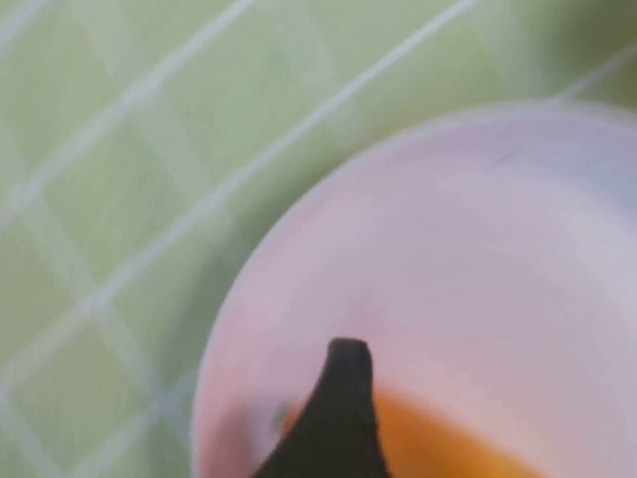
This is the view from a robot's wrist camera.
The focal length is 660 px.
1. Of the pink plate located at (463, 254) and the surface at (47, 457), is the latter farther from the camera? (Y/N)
Y
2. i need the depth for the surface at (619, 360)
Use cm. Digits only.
21.0
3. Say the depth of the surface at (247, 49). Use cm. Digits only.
22.0
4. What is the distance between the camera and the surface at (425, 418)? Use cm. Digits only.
22.1
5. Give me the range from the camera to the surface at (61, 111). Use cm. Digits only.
23.1
